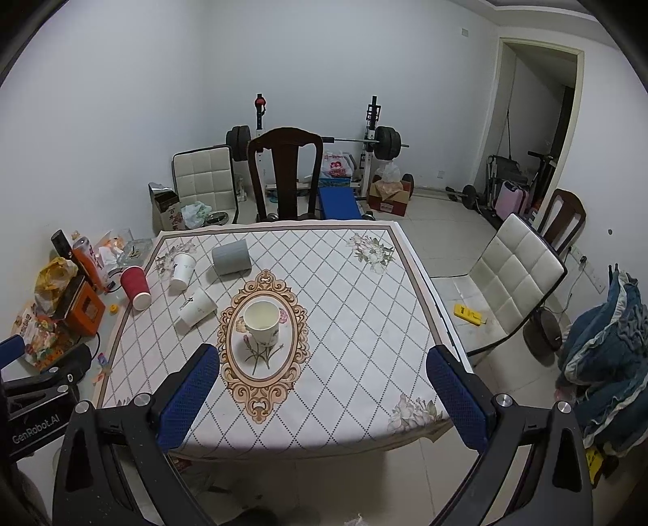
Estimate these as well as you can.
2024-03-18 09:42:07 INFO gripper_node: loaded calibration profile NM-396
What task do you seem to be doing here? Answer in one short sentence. I seem to be handling or sorting the cups on the table.
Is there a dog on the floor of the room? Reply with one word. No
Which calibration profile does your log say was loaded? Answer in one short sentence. The log says calibration profile NM-396 was loaded.
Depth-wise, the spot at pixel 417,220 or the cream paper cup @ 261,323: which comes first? the cream paper cup @ 261,323
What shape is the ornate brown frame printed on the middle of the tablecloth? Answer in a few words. Roughly oval
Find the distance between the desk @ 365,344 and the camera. 21.4 in
